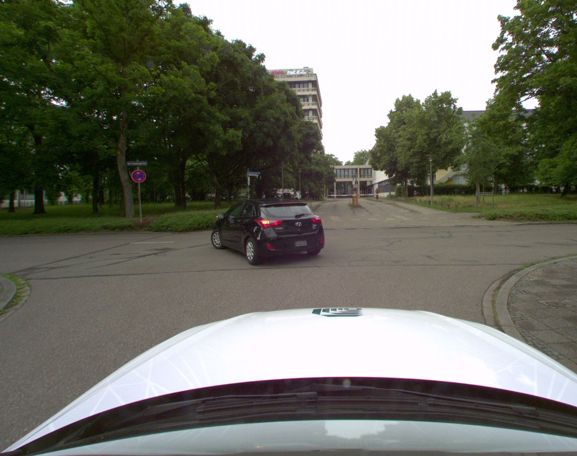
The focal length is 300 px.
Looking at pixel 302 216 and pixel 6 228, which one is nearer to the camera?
pixel 302 216

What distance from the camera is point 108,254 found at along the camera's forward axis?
32.1ft

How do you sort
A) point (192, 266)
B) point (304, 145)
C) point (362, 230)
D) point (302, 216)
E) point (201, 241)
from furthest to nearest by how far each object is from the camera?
point (304, 145)
point (362, 230)
point (201, 241)
point (192, 266)
point (302, 216)

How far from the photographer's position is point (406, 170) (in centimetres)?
3692

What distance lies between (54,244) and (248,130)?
432 inches

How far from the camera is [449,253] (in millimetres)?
7089

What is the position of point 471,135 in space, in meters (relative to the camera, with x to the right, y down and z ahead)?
(14.45, -7.07, 21.43)

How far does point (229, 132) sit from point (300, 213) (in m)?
12.3

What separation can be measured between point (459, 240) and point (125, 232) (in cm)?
1443

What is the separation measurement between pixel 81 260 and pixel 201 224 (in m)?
6.41

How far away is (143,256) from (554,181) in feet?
90.0

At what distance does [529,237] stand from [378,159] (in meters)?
32.4

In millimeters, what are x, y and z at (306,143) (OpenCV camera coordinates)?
(1693, -7389, 26170)

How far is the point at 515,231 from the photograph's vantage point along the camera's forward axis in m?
10.2

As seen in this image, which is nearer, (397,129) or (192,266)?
(192,266)

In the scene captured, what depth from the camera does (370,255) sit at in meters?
7.38

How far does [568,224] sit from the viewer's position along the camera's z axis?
40.0 feet

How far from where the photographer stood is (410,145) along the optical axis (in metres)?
31.5

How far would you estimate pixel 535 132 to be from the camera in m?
14.6

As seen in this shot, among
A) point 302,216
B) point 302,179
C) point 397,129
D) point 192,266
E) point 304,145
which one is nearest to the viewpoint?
point 302,216

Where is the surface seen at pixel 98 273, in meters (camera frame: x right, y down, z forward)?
(-3.94, 0.90, 7.29)

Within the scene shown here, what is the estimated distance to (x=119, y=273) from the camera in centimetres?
716

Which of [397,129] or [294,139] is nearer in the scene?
[294,139]
